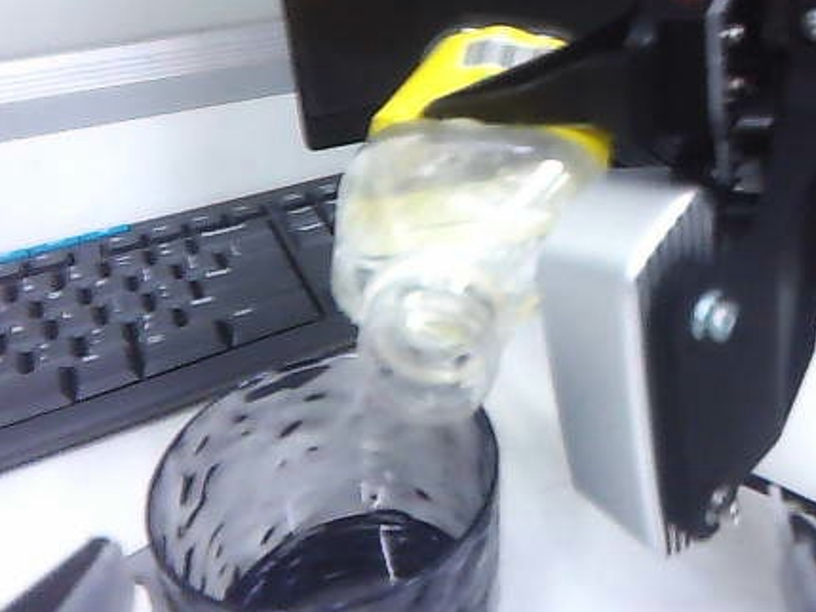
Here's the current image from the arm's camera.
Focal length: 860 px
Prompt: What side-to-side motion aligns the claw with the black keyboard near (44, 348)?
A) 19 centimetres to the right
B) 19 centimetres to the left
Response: B) 19 centimetres to the left

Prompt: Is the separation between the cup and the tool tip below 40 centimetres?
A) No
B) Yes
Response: B) Yes

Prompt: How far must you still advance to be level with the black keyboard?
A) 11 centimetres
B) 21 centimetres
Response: B) 21 centimetres

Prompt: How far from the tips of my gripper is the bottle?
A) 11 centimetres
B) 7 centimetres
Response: A) 11 centimetres

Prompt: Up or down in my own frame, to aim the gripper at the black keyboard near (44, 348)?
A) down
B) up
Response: A) down

